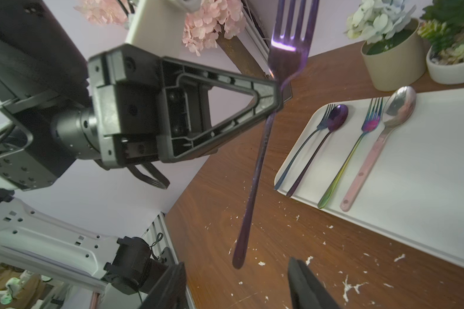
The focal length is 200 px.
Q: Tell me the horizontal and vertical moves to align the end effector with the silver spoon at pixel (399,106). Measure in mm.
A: Right by 254 mm; up by 21 mm.
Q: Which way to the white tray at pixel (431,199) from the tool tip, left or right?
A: Right.
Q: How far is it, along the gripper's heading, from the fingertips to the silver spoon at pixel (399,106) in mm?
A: 245 mm.
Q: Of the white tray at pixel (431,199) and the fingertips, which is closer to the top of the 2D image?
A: The white tray at pixel (431,199).
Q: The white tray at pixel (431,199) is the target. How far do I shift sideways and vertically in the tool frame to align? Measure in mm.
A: Right by 227 mm; down by 50 mm.
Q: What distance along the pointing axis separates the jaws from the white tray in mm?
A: 124 mm.
